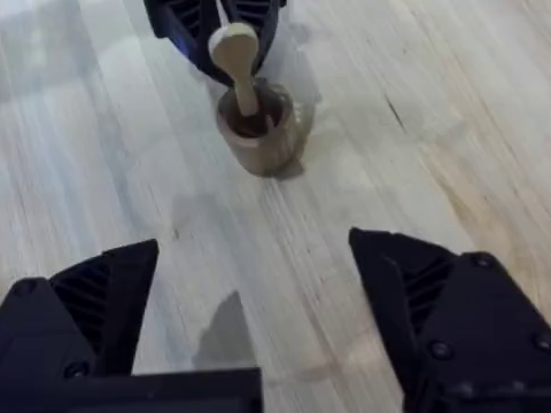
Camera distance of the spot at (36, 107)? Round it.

Around 40 cm.

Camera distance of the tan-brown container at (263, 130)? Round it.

Around 31 cm.

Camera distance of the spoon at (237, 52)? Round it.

Around 21 cm.

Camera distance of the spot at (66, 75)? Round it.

Around 41 cm.

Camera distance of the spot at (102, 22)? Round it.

Around 42 cm.

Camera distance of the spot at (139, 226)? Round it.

Around 36 cm.

